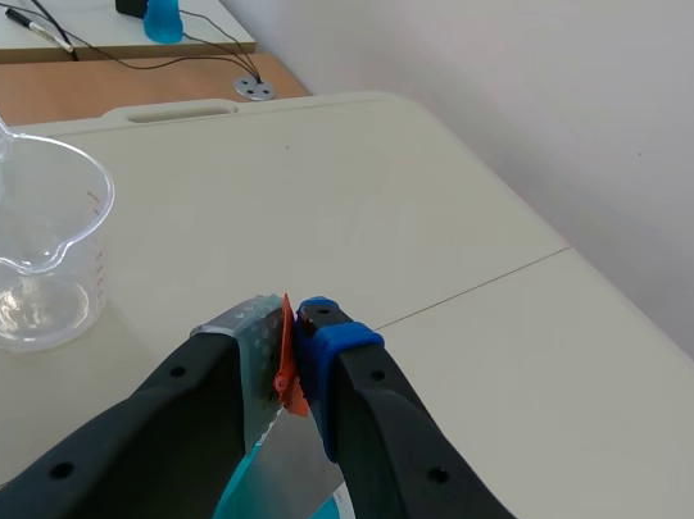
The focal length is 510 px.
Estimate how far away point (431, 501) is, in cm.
6.1
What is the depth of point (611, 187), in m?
0.561
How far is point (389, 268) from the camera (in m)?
0.390
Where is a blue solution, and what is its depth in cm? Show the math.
Pixel: (160, 22)
Edge pixels: (144, 21), (181, 21)
Apparent span = 181 - 144 = 37 px
Real span ~ 6.4 cm
Distance = focal length * real span / apparent span = 510 * 6.4 / 37 = 88.2 cm
